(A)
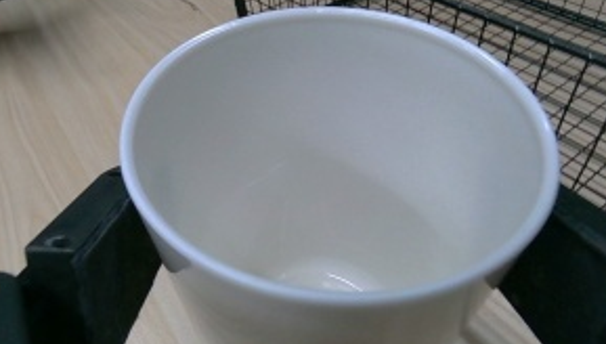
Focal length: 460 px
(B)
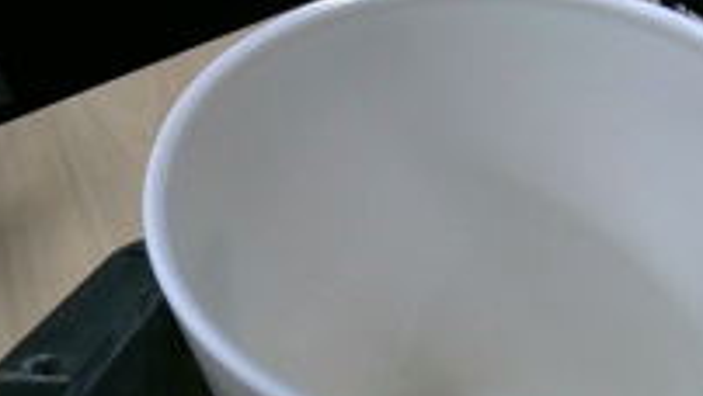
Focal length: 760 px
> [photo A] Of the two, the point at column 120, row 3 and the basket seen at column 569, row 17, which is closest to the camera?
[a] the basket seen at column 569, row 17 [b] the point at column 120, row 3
[a] the basket seen at column 569, row 17
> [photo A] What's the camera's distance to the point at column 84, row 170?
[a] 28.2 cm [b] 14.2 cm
[a] 28.2 cm
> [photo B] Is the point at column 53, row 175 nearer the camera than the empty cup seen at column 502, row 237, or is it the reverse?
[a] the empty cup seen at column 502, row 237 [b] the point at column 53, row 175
[a] the empty cup seen at column 502, row 237
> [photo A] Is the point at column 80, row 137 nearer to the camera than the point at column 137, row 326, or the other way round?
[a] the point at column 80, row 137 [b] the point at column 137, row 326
[b] the point at column 137, row 326
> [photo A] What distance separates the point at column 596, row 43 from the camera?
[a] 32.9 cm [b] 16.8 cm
[a] 32.9 cm
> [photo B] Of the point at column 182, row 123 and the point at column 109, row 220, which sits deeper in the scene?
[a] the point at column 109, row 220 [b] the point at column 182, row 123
[a] the point at column 109, row 220
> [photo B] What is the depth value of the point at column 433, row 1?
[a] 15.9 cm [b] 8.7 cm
[b] 8.7 cm
